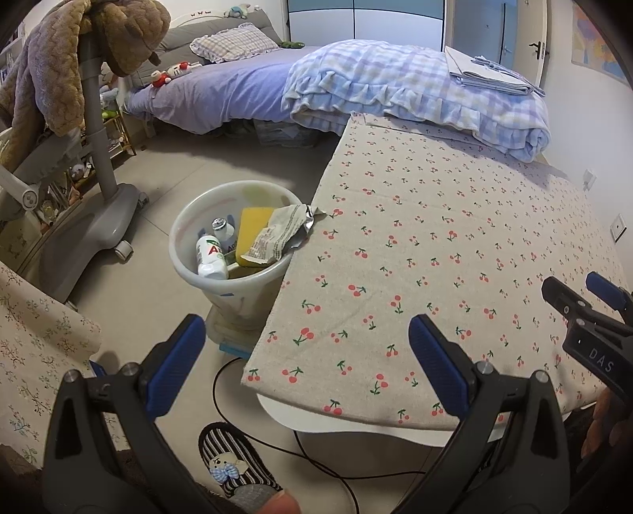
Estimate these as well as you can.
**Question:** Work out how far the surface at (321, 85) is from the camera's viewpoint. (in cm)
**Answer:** 49.0

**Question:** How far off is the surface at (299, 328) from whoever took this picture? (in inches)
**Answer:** 8.1

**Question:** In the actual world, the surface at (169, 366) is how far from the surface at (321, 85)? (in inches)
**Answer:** 24.1

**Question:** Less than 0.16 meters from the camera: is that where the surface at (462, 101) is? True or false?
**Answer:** false

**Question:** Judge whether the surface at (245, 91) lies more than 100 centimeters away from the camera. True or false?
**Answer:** false

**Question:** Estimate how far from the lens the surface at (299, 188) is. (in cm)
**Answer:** 84.0

